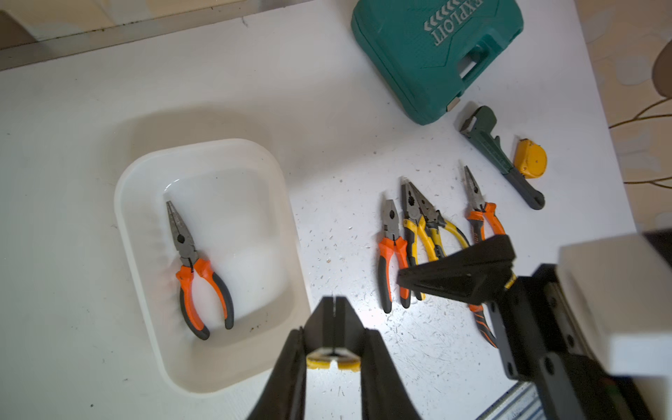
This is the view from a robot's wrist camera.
Q1. which is nearer, the spot at (393, 100) or the spot at (588, 25)
A1. the spot at (393, 100)

Q2. I'm trying to figure out how much farther back the spot at (549, 173) is than the spot at (344, 162). Any idea?
A2. 0.113 m

Q3. Which one is farther, camera-wise: the spot at (445, 21) or the spot at (360, 338)?
A3. the spot at (445, 21)

Q4. How far off is the spot at (301, 133) from whoever took this picture?
A4. 0.339 m

Q5. how far the spot at (301, 133) from the spot at (393, 100)
A5. 0.161 m

Q6. I want to know how far the spot at (588, 25) is from the spot at (549, 173).
A6. 0.365 m

Q7. Can you estimate how far the spot at (360, 338) is from the spot at (445, 21)?
A7. 0.424 m

